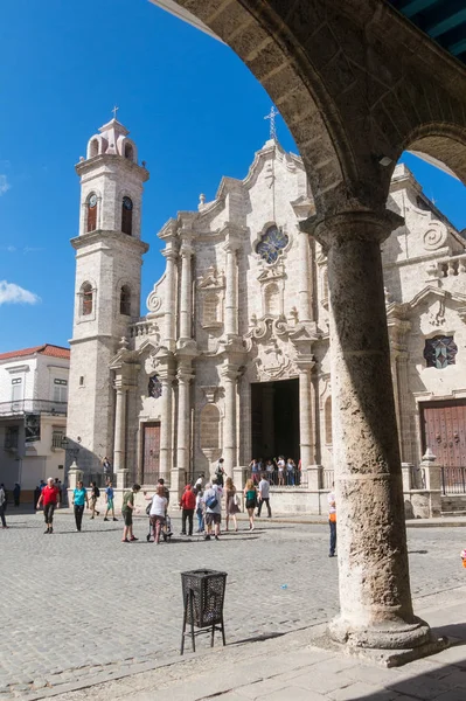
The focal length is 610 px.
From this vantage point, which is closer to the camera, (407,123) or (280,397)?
(407,123)

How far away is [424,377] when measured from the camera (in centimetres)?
2072

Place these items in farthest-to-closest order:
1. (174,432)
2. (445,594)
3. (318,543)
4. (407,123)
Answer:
1. (174,432)
2. (318,543)
3. (445,594)
4. (407,123)

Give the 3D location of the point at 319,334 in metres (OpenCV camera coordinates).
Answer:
(3.36, -0.61, 23.50)

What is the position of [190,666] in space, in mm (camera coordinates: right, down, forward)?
(-344, 2583, 4949)

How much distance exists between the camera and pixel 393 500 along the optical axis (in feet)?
16.2

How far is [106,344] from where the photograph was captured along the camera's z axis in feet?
93.4

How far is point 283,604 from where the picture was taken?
7344mm

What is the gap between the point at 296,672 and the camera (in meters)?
4.38

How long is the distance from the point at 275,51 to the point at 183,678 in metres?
5.16

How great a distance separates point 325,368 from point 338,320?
59.2ft

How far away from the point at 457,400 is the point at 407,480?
3.96m

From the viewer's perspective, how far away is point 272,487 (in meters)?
21.8

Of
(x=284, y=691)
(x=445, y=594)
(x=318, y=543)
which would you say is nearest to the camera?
(x=284, y=691)

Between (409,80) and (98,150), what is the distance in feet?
88.7

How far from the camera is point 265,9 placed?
4.98 m

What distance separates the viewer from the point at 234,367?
1007 inches

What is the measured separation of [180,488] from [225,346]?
20.0 feet

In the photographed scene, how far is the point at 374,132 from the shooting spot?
564 cm

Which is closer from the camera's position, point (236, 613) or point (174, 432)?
point (236, 613)

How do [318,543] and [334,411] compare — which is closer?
[334,411]

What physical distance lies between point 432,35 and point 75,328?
25.2 m

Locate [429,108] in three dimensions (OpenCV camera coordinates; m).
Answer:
(2.06, -2.55, 6.37)
